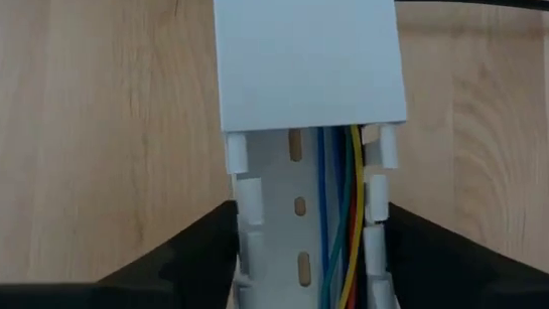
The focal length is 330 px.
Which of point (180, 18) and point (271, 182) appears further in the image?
point (180, 18)

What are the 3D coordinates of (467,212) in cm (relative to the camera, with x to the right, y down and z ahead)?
(8.7, 2.6, 14.3)

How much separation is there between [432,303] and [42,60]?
167 mm

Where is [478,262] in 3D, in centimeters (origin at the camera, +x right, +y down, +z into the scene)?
(4.1, 2.2, 6.4)

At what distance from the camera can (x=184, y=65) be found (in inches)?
5.66

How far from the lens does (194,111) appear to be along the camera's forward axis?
142 millimetres

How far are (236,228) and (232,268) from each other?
1.0cm

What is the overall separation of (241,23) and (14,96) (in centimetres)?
11.5

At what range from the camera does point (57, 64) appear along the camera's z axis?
140 mm

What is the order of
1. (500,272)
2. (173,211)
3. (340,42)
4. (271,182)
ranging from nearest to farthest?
(500,272) < (340,42) < (271,182) < (173,211)

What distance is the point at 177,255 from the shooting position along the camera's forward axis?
66 mm

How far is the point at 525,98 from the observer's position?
0.151 m

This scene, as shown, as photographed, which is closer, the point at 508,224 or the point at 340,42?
the point at 340,42

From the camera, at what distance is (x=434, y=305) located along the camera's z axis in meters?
0.070

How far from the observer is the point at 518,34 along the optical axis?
15.5 cm

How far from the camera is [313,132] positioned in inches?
4.13

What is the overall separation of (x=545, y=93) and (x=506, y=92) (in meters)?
0.020

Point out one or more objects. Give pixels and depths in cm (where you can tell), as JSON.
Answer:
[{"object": "white lid", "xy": [306, 47], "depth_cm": 8.2}, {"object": "cables", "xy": [342, 223]}]
